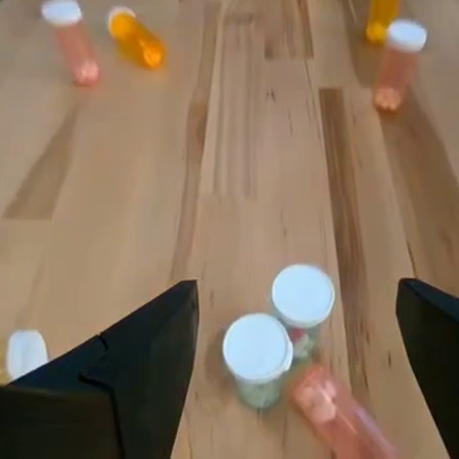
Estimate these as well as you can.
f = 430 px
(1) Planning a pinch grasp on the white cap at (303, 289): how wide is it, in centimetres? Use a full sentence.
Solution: The true width of the white cap at (303, 289) is 2.5 cm.
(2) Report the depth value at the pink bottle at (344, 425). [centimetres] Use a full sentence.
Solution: The distance between the lens and the pink bottle at (344, 425) is 20.1 cm.
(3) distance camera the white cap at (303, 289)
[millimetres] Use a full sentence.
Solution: The camera sees the white cap at (303, 289) at a depth of 177 mm.
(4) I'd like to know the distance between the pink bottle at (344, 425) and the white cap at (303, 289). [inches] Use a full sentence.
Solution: As the crow flies, the pink bottle at (344, 425) to the white cap at (303, 289) is 3.0 in.
